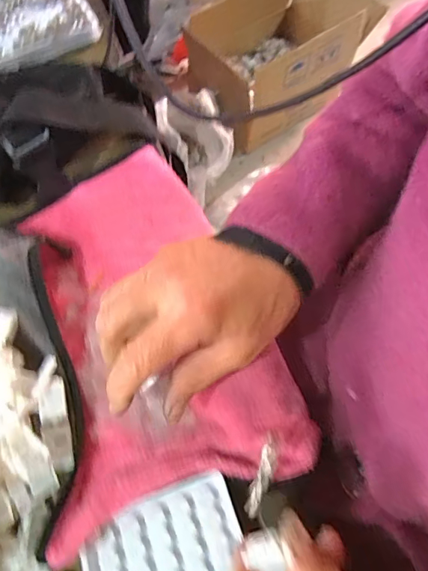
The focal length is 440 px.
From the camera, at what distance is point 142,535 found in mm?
293

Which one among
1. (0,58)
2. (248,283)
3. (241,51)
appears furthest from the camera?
(241,51)

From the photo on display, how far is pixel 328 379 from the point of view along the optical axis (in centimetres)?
35.6

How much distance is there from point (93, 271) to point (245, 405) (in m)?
0.15

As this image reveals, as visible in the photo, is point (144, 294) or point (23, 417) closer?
point (144, 294)

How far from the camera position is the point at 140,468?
0.994ft

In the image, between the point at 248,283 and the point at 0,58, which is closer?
the point at 248,283

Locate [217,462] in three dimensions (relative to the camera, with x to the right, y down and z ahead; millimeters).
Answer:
(0, 110, 308)

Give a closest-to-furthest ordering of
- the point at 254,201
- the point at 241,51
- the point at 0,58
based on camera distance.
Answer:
the point at 254,201 → the point at 0,58 → the point at 241,51

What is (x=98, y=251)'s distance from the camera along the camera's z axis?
0.36 meters

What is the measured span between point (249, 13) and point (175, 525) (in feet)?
4.31

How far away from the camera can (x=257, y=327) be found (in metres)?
0.26

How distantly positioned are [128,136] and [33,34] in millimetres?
161

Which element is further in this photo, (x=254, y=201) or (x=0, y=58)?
(x=0, y=58)

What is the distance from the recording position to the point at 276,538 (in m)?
0.24

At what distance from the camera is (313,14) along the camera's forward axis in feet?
4.31

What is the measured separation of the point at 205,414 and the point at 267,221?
5.57 inches

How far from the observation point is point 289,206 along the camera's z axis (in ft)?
0.92

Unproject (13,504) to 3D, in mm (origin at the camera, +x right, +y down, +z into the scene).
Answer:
(-125, 131, 285)

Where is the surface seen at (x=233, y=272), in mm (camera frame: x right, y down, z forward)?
(10, -10, 261)

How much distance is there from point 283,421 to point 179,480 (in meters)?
0.08

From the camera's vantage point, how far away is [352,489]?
335mm

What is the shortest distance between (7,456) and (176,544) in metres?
0.12
